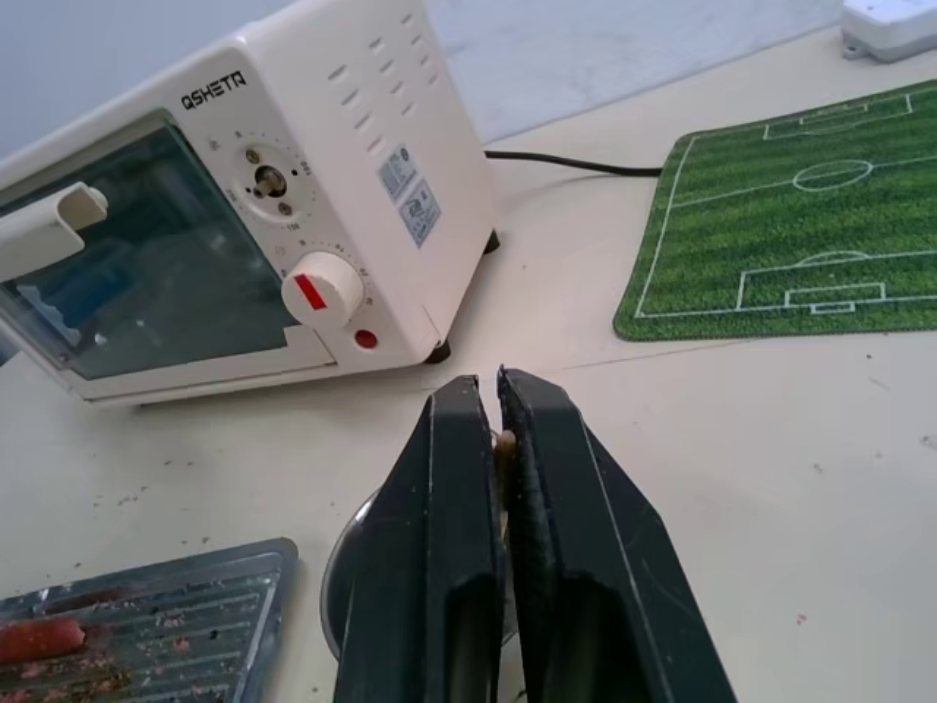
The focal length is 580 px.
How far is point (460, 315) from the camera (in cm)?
39.0
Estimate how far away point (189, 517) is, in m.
0.359
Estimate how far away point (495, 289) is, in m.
0.396
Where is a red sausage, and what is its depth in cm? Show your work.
Position in the image: (27, 640)
Edge pixels: (39, 621), (43, 657)
Span in pixels = √((43 − 39)² + (657 − 621)²) = 36 px
Physical span ≈ 1.9 cm
Distance from the camera = focal length × physical span ÷ span in pixels = 580 × 1.9 ÷ 36 = 30.6 cm
